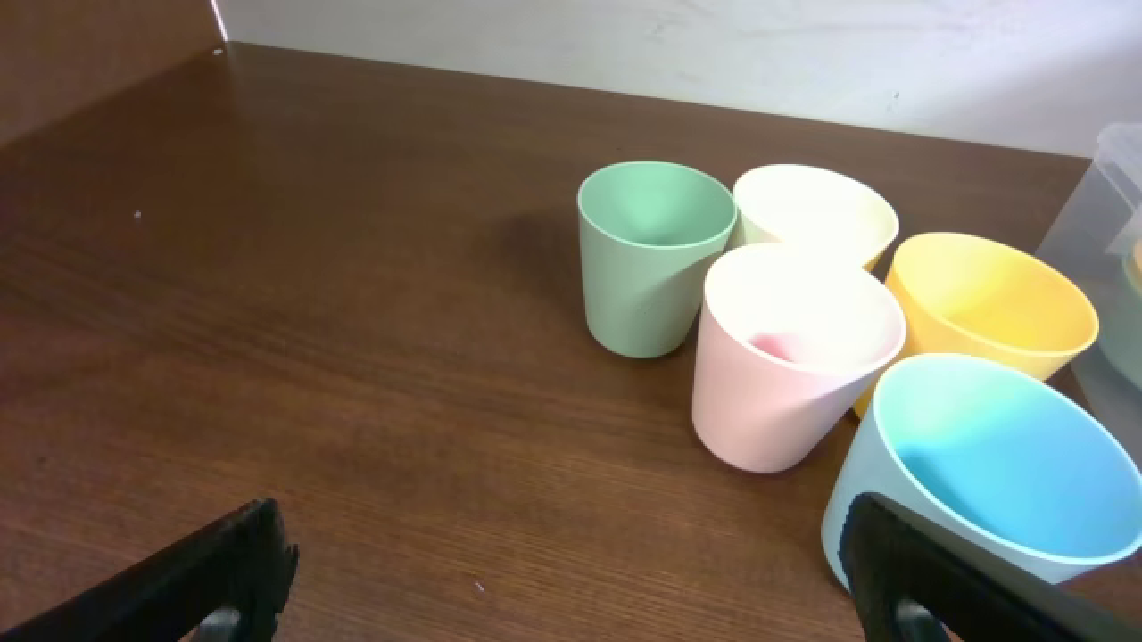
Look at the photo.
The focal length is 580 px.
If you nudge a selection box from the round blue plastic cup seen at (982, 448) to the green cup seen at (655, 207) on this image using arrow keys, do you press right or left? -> left
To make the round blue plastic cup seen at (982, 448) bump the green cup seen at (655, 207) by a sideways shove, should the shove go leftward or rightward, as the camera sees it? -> leftward
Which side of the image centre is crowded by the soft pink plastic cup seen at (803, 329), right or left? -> right
